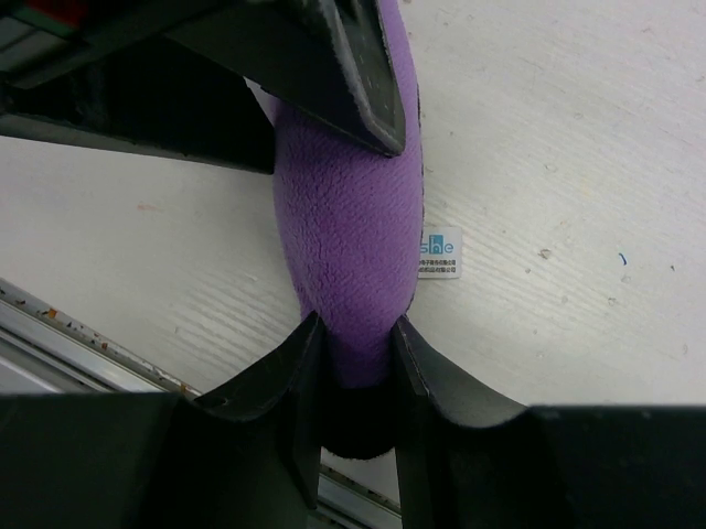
Given the gripper's current pointing direction, how far ahead of the fingertips is the purple cloth located at x=346, y=201 in centimetres? Reply in plain English. The purple cloth located at x=346, y=201: 1.4cm.
Gripper pointing at the white tag located at x=442, y=243 with under 2cm of offset from its axis? Answer yes or no. No.
How far apart sideways are the gripper tips and the purple cloth located at x=346, y=201, and in what direction in centimetres? Reply in plain English. Roughly 0.3cm to the left.
tcp to the white tag located at x=442, y=243 along the approach axis, how far
Report lengths in centimetres. Reply in plain English. 4.0cm ahead.
